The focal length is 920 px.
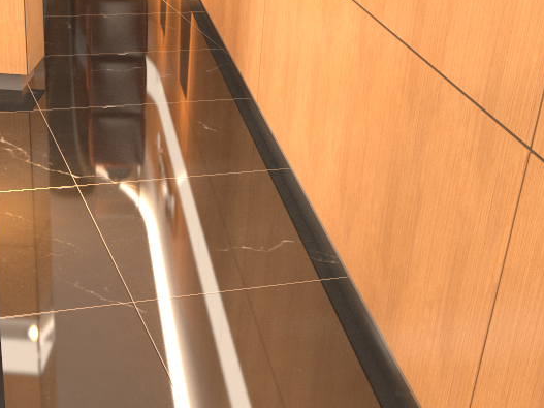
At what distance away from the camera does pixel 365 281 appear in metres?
2.95

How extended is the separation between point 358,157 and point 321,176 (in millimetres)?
465

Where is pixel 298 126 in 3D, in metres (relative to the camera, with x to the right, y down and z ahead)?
(0.11, -0.32, 3.84)

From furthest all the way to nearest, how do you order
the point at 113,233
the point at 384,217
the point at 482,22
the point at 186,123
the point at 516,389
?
the point at 186,123
the point at 113,233
the point at 384,217
the point at 482,22
the point at 516,389

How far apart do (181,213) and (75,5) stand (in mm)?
3675

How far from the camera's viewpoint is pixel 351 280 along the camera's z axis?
3.29m

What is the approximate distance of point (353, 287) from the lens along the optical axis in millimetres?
3253

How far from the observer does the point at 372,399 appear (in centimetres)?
265

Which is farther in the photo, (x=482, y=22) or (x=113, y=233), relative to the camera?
(x=113, y=233)

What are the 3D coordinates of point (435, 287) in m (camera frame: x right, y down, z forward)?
(0.42, 0.22, 2.38)

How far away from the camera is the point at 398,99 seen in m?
2.66

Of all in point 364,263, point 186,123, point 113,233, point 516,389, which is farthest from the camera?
point 186,123

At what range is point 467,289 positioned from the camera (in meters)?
2.19

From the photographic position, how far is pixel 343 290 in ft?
10.6

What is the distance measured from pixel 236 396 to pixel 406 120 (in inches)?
35.8

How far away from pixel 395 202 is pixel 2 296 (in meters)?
1.33

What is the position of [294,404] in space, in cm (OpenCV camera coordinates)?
(7, 57, 259)

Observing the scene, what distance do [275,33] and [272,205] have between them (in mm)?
903

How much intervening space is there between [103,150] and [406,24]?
2.03 metres

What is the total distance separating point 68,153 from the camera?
4.19m

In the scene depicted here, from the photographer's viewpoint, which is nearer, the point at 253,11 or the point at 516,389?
the point at 516,389

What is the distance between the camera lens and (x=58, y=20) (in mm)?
6433

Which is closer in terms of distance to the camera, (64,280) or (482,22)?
(482,22)
